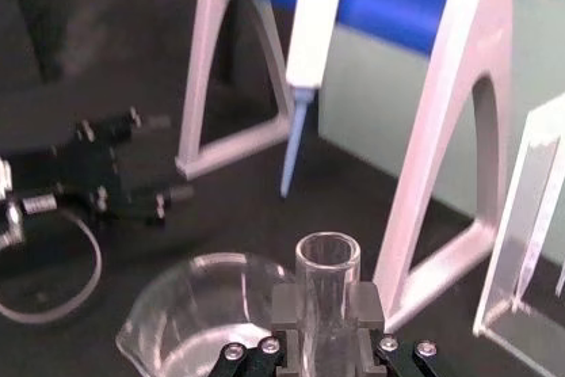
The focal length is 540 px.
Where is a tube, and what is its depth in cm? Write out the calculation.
Location: (321, 319)
Endpoints: (300, 320), (355, 320)
Size in the image = 355 - 300 = 55 px
Real size ~ 1.5 cm
Distance from the camera = focal length * real size / size in the image = 540 * 1.5 / 55 = 14.7 cm
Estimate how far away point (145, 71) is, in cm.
82.0
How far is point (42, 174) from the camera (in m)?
0.395
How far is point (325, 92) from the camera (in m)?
1.073
